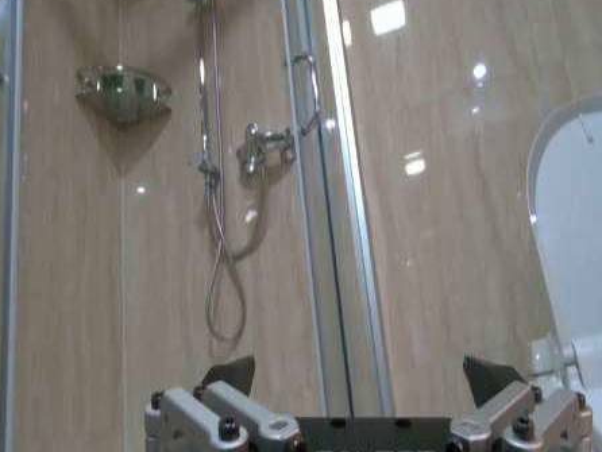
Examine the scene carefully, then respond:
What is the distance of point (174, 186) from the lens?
1.55 m

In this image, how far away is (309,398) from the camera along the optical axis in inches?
50.51

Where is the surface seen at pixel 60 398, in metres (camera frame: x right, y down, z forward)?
(-0.649, 0.349, 1.243)

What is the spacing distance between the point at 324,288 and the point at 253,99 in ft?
2.56

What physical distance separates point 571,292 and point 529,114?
1.781 feet

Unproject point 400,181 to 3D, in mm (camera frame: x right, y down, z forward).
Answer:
(305, -107, 1333)

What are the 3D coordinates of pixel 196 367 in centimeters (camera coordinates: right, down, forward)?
(-32.3, 32.7, 140.1)

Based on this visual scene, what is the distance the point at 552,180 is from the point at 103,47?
1525 millimetres

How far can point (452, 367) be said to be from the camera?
1.18 metres

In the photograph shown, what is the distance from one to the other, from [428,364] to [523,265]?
336 mm

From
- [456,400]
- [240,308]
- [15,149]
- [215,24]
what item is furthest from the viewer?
[215,24]

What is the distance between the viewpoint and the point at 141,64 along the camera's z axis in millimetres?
1697

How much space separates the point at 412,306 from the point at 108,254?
100.2 centimetres

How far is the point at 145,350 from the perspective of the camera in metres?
1.47

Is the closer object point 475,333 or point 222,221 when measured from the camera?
point 475,333

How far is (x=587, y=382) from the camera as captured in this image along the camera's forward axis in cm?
80.4

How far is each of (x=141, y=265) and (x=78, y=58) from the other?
55.4 centimetres

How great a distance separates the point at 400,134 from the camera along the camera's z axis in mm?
1361

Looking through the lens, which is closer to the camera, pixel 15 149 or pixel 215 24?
pixel 15 149

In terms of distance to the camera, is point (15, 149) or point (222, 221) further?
point (222, 221)

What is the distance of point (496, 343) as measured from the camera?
116.1cm

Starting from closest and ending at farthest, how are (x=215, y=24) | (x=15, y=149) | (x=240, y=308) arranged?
(x=15, y=149), (x=240, y=308), (x=215, y=24)

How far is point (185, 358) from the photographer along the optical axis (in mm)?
1420
